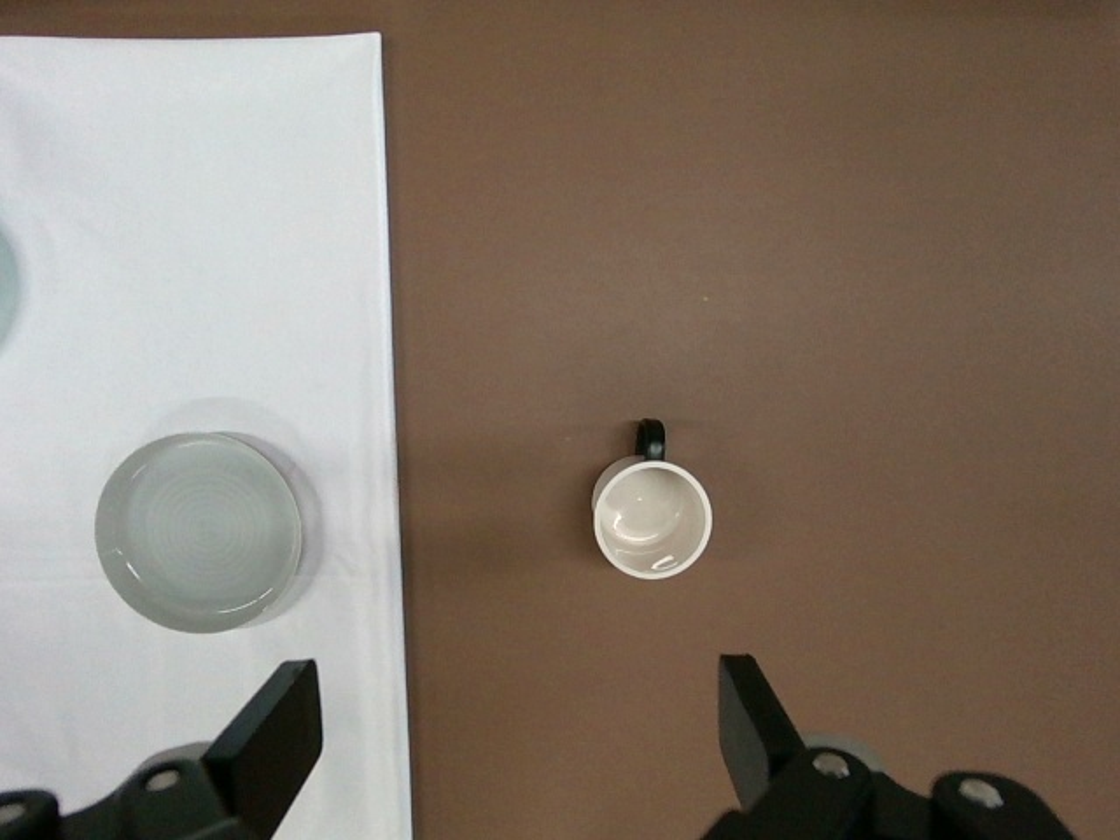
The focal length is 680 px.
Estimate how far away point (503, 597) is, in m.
0.626
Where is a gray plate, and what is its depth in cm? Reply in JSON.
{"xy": [200, 531], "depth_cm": 61.8}
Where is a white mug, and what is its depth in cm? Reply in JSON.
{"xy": [651, 517], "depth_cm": 61.7}
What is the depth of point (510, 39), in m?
0.589
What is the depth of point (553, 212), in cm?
60.1
